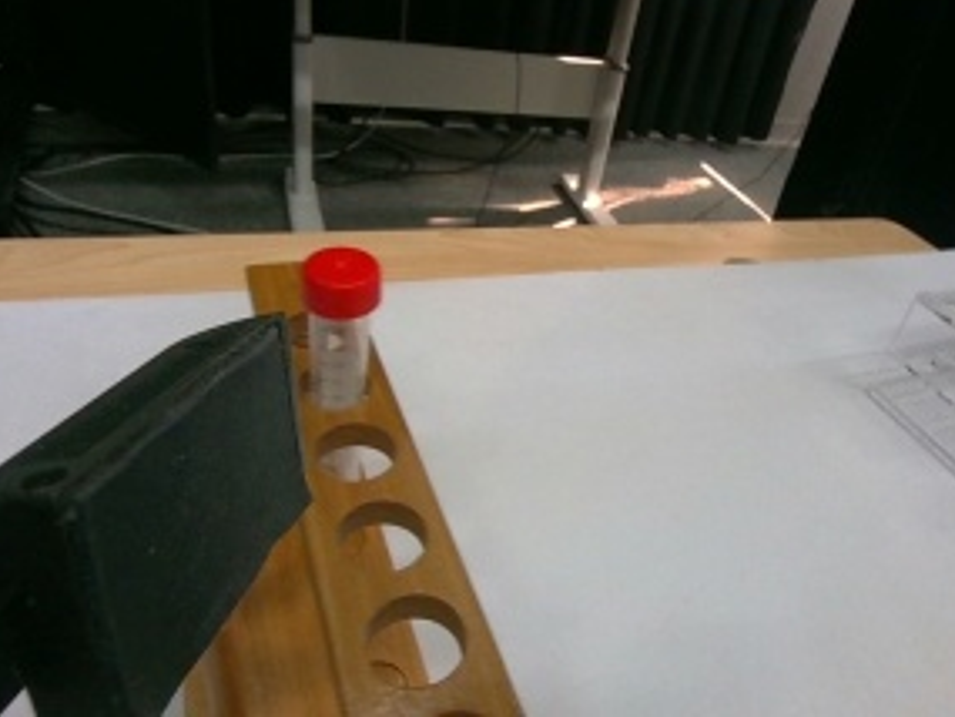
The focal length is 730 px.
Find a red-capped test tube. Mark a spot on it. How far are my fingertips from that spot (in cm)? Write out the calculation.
Where the fingertips would meet: pixel (648, 364), depth ≈ 11.4 cm
Red-capped test tube: pixel (343, 286), depth ≈ 19.0 cm
Ahead = object depth - fingertip depth = 19.0 - 11.4 = 7.6 cm
Right of the fingertips ≈ -7.3 cm
Down from the fingertips ≈ -1.5 cm
Total distance = sqrt(ahead^2 + right^2 + down^2) = sqrt(7.6^2 + (-7.3)^2 + (-1.5)^2) = 10.6 cm
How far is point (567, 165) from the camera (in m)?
2.239
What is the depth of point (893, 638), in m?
0.295
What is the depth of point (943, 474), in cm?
39.0
